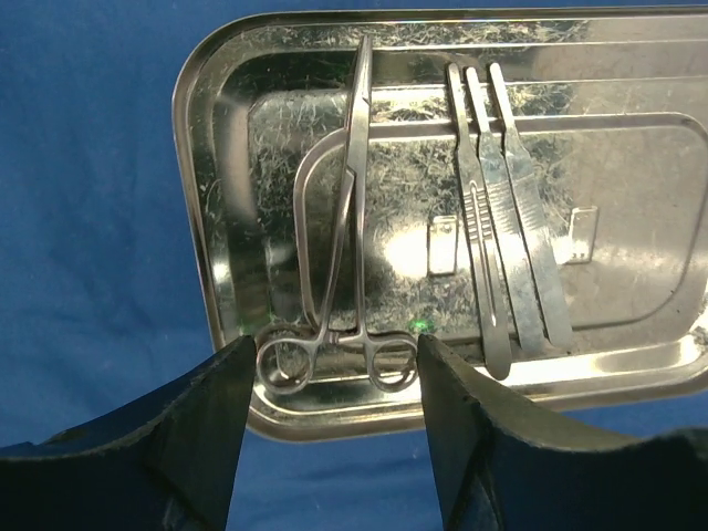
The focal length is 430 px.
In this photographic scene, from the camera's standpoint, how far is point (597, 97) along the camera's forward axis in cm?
15.9

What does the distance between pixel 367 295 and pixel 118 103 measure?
4.36 inches

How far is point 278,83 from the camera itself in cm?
14.4

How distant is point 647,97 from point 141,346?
21.9cm

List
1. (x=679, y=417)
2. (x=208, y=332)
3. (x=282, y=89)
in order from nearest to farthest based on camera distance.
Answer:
(x=282, y=89) → (x=208, y=332) → (x=679, y=417)

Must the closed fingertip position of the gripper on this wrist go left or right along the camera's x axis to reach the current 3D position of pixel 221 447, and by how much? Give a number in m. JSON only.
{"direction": "left", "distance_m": 0.027}

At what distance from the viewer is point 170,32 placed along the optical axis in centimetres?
13.5

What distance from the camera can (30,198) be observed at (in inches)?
5.76

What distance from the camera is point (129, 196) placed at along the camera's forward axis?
0.150m

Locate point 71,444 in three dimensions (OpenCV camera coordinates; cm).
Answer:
(-4.4, 2.7, 6.5)

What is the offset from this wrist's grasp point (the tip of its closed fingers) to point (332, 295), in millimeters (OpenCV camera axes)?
(-3, -14, 26)

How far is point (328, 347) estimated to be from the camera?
0.181 metres

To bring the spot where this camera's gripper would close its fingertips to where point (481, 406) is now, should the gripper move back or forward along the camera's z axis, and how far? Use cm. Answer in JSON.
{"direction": "back", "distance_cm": 6.3}

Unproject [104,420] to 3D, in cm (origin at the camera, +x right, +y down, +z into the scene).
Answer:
(-4.9, 2.9, 8.1)

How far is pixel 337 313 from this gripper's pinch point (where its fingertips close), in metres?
0.030

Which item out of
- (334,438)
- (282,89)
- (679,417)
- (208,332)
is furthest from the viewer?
(679,417)

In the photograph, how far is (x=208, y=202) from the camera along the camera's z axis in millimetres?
154

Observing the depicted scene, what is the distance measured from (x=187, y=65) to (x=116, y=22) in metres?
0.023

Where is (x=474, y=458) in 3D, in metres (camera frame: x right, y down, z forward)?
(0.021, 0.036, 0.081)

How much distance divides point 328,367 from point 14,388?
125 millimetres

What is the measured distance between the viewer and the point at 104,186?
0.486 feet

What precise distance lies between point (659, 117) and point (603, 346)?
10.1 cm

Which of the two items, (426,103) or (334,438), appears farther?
(334,438)

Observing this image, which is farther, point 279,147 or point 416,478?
point 416,478

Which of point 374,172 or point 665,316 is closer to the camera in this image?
point 374,172

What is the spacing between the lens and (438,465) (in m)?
0.115

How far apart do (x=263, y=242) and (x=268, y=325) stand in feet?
0.115
